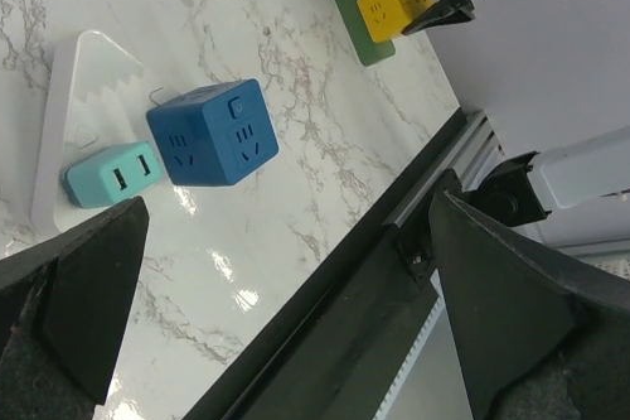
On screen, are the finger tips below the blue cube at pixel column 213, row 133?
Yep.
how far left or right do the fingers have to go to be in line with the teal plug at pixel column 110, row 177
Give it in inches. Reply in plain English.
Compared with the fingertips, the teal plug at pixel column 110, row 177 sits off to the side by 3.9 in left.
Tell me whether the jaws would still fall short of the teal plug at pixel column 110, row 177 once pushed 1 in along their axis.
yep
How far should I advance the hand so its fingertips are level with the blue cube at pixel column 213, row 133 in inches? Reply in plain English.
In the gripper's forward direction, the gap from the tips to the blue cube at pixel column 213, row 133 measures 5.0 in.
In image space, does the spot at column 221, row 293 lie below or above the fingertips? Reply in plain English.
In the photo, the spot at column 221, row 293 is below the fingertips.
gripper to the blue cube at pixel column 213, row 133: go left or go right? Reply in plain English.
To line up with the blue cube at pixel column 213, row 133, the gripper must shift left.
